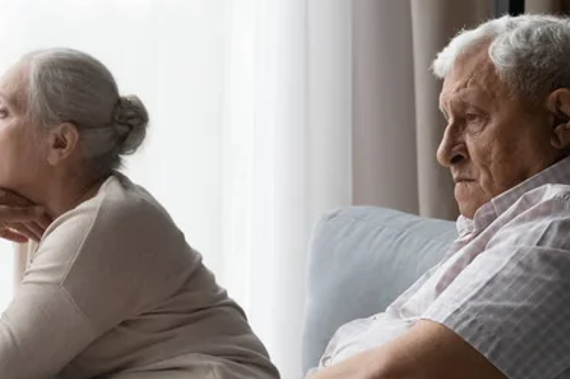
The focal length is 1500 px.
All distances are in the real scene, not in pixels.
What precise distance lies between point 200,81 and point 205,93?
0.03m

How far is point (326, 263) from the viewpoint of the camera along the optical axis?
2.51 m

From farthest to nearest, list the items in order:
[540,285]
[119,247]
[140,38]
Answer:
1. [140,38]
2. [119,247]
3. [540,285]

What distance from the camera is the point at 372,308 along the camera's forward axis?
2.38 meters

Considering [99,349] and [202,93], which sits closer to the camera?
[99,349]

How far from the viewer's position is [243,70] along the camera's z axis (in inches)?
127

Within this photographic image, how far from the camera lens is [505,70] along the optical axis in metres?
1.89

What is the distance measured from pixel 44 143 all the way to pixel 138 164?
805mm

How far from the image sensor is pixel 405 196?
3390mm

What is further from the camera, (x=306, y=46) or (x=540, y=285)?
(x=306, y=46)

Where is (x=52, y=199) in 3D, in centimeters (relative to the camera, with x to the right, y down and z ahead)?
(-35, 1, 230)

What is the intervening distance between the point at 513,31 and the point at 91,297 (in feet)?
2.28

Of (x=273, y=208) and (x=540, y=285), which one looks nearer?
(x=540, y=285)

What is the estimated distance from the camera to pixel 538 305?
1.67m

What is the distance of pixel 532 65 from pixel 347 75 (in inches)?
59.0

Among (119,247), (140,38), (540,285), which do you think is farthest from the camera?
(140,38)

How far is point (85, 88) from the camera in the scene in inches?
88.9

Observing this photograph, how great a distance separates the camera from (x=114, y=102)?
2.29 meters

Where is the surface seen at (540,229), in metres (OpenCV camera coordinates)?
(0.30, 0.05, 1.73)

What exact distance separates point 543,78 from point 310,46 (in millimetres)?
1465

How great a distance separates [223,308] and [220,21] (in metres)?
1.01

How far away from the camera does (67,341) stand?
6.89 ft

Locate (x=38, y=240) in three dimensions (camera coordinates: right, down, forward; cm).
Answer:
(-38, 8, 235)
